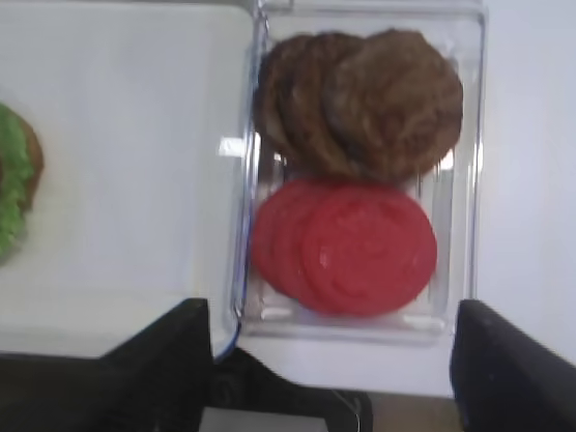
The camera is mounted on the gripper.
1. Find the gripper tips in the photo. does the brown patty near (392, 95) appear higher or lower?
In the photo, the brown patty near (392, 95) appears higher than the gripper tips.
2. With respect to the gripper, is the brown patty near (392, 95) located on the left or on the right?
Right, no doubt.
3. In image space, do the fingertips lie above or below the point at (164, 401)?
In the camera image, the fingertips are above the point at (164, 401).
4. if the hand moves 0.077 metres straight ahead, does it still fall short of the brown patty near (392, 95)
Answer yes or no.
yes
